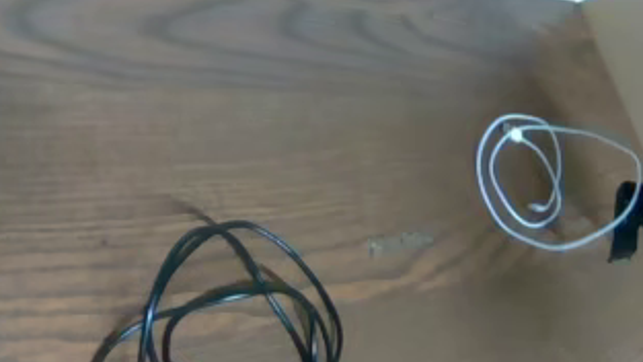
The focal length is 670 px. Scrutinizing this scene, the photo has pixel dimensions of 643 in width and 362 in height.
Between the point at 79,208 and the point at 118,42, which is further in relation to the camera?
the point at 118,42

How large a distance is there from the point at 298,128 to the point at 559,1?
56.9 cm

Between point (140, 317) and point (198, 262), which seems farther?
point (198, 262)

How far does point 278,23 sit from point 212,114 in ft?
0.435

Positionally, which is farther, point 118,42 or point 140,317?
point 118,42

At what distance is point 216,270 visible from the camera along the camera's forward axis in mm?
479

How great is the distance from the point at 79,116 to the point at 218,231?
129mm

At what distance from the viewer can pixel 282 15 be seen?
0.624 meters

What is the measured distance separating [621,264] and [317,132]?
430 millimetres

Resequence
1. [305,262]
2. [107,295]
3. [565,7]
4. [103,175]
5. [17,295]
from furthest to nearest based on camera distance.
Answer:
[565,7] → [305,262] → [103,175] → [107,295] → [17,295]

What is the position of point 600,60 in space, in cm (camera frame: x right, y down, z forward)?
(39.2, -16.9, 97.3)

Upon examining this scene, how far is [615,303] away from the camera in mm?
760

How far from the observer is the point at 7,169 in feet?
1.367

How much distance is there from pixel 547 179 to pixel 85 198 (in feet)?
1.747

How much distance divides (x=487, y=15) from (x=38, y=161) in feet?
1.959

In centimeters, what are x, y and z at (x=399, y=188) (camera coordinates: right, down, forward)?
(7.1, 0.7, 62.6)

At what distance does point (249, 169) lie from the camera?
0.532 meters

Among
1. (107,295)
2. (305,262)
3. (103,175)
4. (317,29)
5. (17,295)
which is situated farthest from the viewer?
(317,29)

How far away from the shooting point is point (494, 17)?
0.848 metres

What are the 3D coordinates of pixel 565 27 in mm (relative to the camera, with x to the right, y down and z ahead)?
(336, -211, 950)

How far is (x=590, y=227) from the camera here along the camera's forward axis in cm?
79.2

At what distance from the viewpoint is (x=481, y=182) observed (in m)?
0.704

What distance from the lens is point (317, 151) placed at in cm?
58.3
